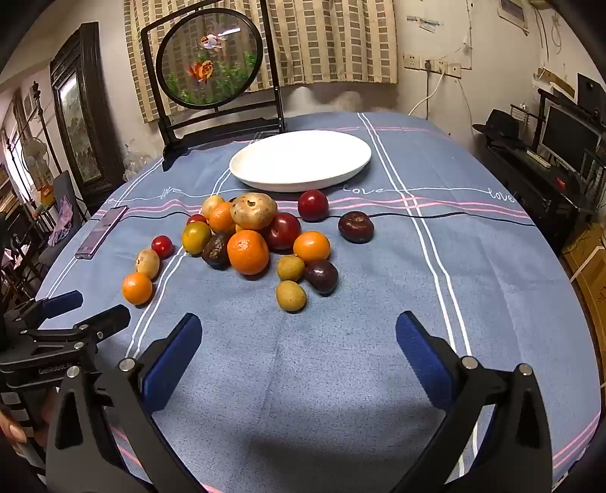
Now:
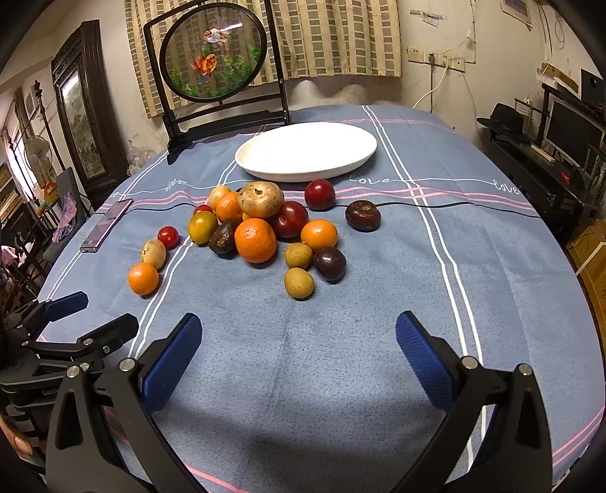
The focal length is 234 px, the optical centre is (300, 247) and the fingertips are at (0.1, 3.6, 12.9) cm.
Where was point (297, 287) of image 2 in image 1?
[289, 300]
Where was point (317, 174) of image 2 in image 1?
[311, 184]
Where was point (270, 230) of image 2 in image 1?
[263, 242]
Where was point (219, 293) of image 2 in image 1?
[211, 304]
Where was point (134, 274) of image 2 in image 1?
[128, 284]
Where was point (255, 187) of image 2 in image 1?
[247, 198]
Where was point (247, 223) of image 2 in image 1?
[239, 235]
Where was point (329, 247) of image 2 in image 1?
[321, 259]
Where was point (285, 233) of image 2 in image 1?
[277, 245]
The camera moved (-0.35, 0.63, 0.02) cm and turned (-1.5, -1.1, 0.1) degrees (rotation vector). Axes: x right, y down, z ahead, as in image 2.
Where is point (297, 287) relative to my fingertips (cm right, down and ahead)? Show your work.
Same point in image 1: (289, 300)
Lens distortion: small
Corrected for the turn = (289, 300) rotated by (1.5, 1.1, -0.1) degrees = (294, 294)
Shift in y = 294 − 287 = 7 px, too small to triangulate
Estimated depth ≈ 19.7 cm
Right of the camera = (x − centre x) × depth / focal length = (297 − 300) × 19.7 / 234 = -0.3 cm
Down from the camera = (y − centre y) × depth / focal length = (287 − 247) × 19.7 / 234 = 3.4 cm
Offset = (right, down, depth) − fingertips = (-0.3, 3.4, 19.7) − (0.1, 3.6, 12.9) = (-0.4, -0.2, 6.8) cm
Between the fingers? no
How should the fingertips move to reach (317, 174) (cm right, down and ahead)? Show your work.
Same point in image 1: (311, 184)
Lens distortion: small
Corrected for the turn = (311, 184) rotated by (1.5, 1.1, -0.1) degrees = (315, 177)
Shift in y = 177 − 174 = 3 px, too small to triangulate
Estimated depth ≈ 31.0 cm
Right of the camera ≈ 2.5 cm
Down from the camera ≈ -10.1 cm
Offset = (right, down, depth) − fingertips = (2.5, -10.1, 31.0) − (0.1, 3.6, 12.9) = (2.4, -13.7, 18.1) cm
Between the fingers? no
